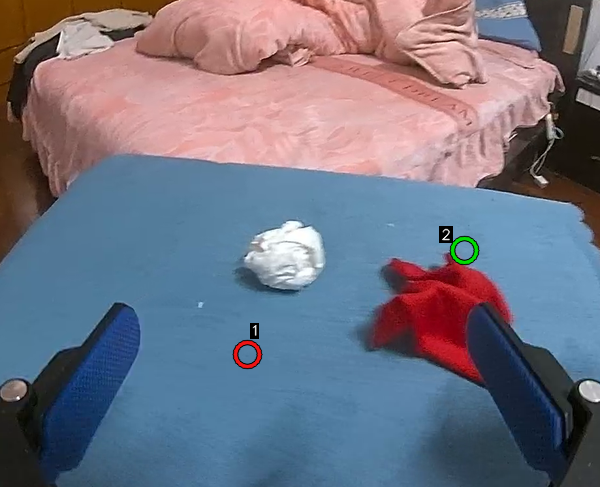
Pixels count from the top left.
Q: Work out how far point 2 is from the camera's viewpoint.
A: ~0.346 m.
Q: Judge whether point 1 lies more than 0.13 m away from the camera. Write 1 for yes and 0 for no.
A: 1
